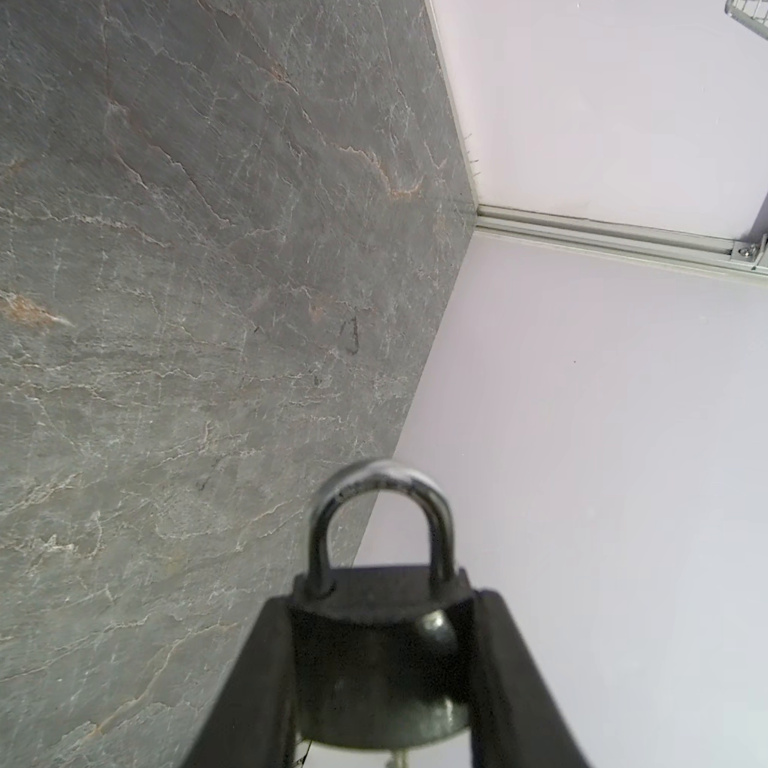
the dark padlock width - 29 millimetres
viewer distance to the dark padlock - 80 millimetres
